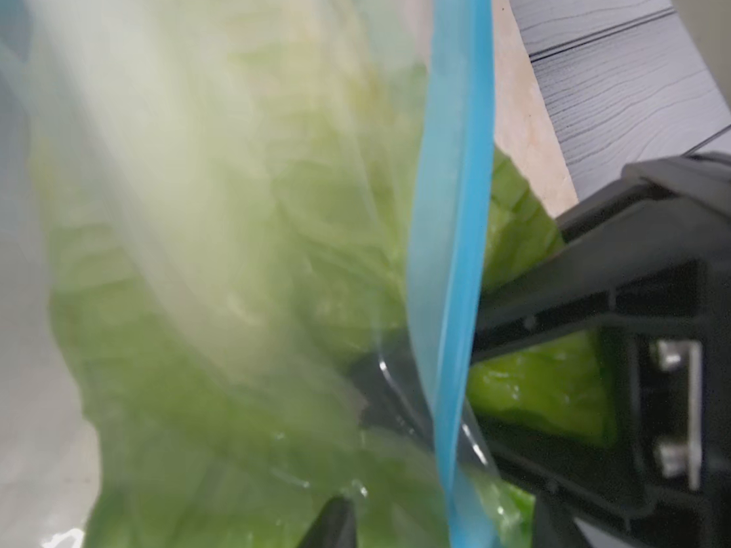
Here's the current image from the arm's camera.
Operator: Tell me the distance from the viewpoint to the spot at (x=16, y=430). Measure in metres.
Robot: 0.214 m
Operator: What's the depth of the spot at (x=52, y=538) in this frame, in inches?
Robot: 8.6 in
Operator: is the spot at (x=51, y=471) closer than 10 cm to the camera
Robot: no
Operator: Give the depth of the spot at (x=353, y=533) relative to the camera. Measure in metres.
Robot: 0.090 m
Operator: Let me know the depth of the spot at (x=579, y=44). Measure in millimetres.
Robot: 504 mm
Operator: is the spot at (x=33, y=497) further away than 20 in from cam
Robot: no
